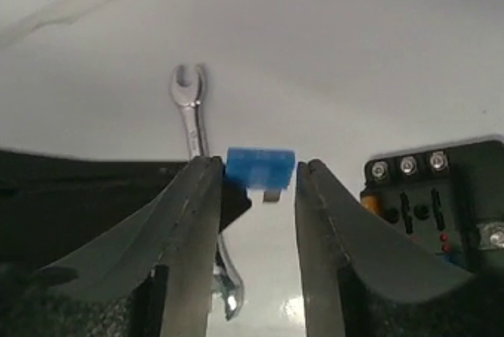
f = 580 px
Q: distance gripper fingertips→the wrench @ (190, 82), in cm? No need to be exact. Reply in plain English.
A: Looks like 23 cm.
Q: If I'm looking through this camera, how far away is the blue fuse @ (261, 169), in cm? No need to be exact. Reply in plain English.
A: Approximately 16 cm.
